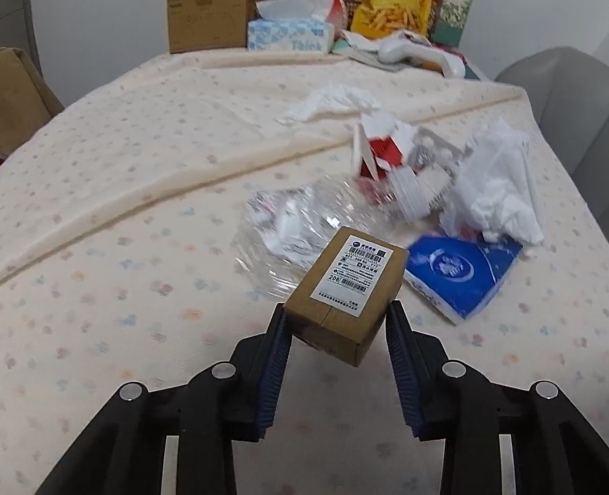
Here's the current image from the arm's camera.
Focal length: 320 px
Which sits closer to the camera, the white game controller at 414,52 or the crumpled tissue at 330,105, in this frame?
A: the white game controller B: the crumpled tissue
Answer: B
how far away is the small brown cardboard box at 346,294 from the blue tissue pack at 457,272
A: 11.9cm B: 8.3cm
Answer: B
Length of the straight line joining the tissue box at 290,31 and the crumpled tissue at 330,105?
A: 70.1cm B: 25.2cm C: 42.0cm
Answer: B
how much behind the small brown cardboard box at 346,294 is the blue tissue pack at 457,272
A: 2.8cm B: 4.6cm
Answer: B
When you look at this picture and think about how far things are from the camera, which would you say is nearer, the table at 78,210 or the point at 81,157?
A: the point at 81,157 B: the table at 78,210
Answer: B
